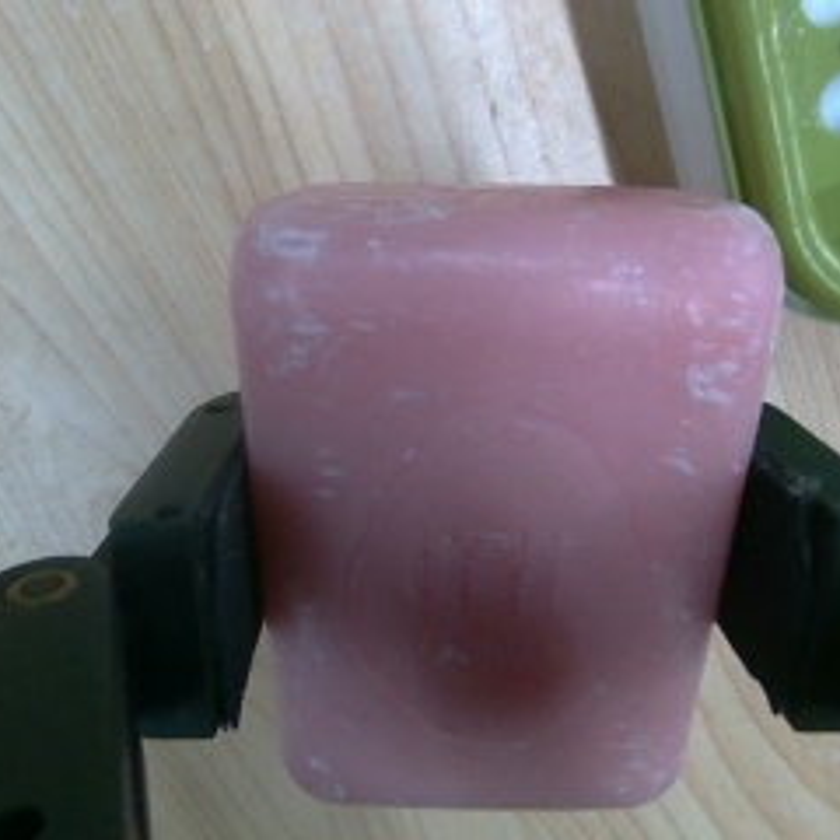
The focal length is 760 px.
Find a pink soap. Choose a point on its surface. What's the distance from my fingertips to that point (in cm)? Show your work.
Where the fingertips would meet: at (496, 463), depth: about 11.2 cm
Pink soap: at (505, 341), depth: about 6.6 cm
Ahead = object depth - fingertip depth = 6.6 - 11.2 = -4.6 cm
Right of the fingertips: about -0.3 cm
Down from the fingertips: about -1.3 cm
Distance = sqrt(ahead^2 + right^2 + down^2) = sqrt((-4.6)^2 + (-0.3)^2 + (-1.3)^2) = 4.8 cm
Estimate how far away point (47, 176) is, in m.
0.127
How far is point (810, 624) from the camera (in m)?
0.070
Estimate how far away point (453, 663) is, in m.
0.079
